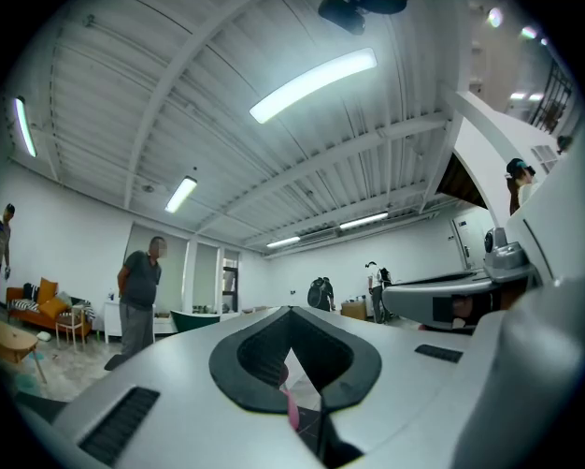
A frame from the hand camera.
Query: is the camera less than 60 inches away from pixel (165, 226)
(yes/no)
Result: No.
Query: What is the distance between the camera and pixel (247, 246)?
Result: 487.1 centimeters.
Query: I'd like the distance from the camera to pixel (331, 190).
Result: 270.7 centimeters.
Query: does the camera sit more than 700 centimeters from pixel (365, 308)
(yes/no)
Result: No.
